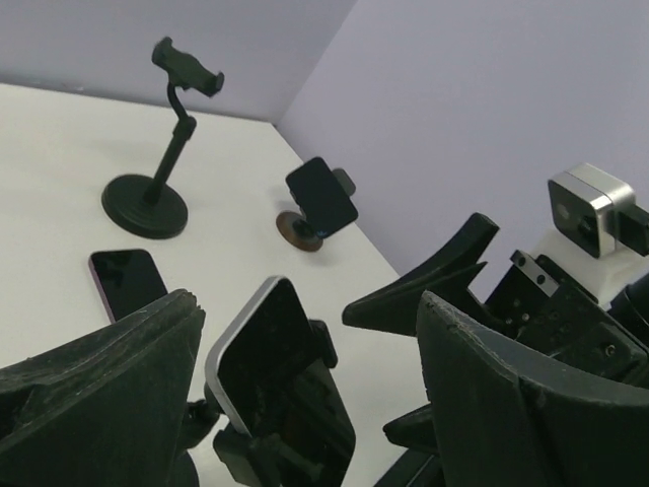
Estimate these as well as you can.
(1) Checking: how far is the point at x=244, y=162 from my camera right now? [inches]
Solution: 32.7in
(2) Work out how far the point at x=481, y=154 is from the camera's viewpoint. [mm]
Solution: 798mm
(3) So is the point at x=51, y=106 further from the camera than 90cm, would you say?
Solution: no
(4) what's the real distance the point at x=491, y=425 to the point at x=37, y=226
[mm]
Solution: 528mm
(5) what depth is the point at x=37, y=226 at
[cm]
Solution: 47.6cm
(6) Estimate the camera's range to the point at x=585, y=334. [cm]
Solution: 22.0cm
